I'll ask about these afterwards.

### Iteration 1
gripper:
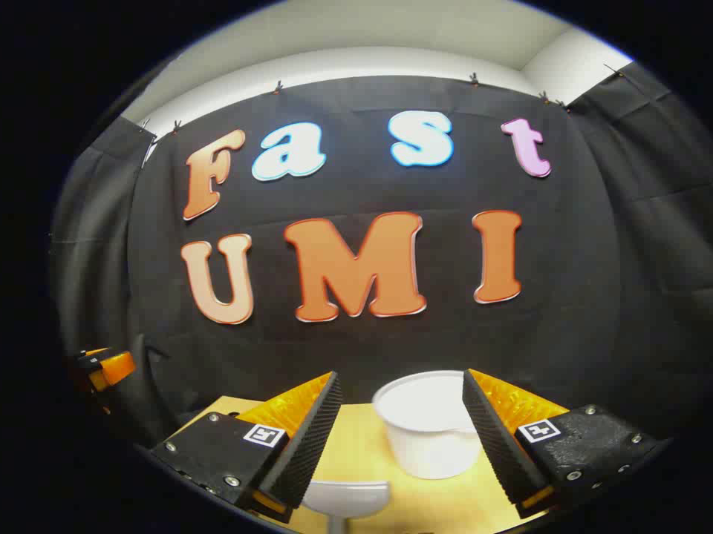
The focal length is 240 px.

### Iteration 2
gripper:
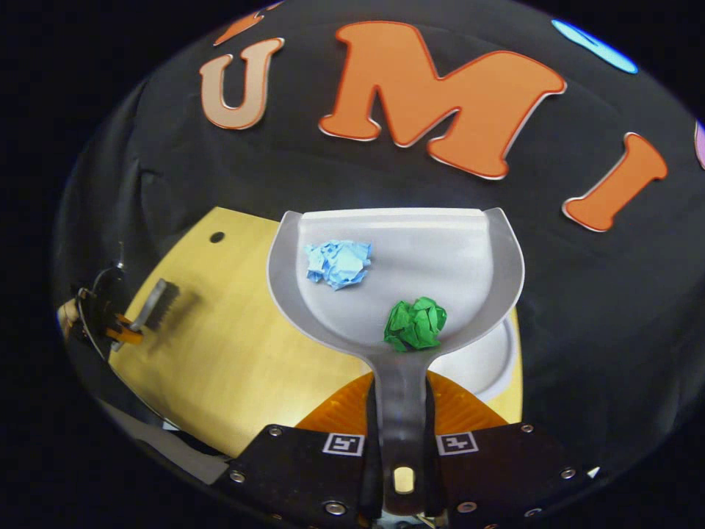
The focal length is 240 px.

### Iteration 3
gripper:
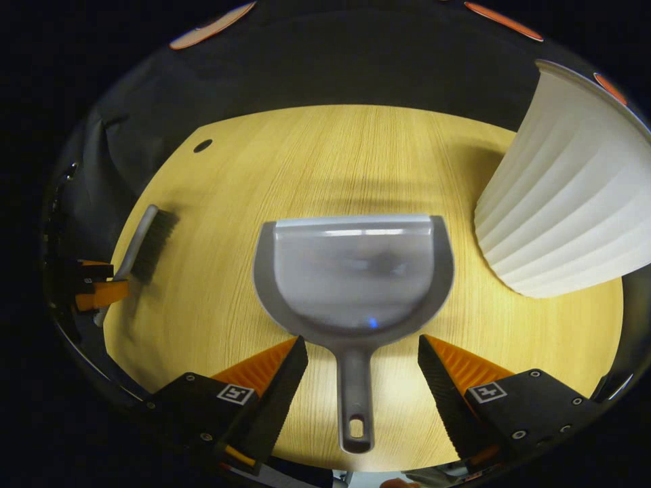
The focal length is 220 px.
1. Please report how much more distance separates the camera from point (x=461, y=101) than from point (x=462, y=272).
79mm
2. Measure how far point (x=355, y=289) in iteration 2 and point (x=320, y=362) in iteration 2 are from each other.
278mm
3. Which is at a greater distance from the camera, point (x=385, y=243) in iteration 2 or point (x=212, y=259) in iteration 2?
point (x=212, y=259) in iteration 2
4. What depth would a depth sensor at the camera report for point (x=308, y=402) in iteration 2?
320mm
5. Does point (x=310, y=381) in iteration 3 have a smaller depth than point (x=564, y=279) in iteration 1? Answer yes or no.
yes
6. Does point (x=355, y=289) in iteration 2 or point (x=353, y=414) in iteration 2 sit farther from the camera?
point (x=355, y=289) in iteration 2
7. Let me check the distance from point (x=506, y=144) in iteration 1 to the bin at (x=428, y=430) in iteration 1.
765mm
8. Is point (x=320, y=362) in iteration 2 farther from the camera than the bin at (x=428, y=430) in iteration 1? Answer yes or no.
yes
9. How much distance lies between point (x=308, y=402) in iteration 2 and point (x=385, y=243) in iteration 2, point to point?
323mm
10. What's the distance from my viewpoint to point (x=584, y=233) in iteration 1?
482mm
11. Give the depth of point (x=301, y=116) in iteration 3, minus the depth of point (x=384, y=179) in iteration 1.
-121mm
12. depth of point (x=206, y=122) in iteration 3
454mm
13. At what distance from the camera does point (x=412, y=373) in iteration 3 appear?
168mm
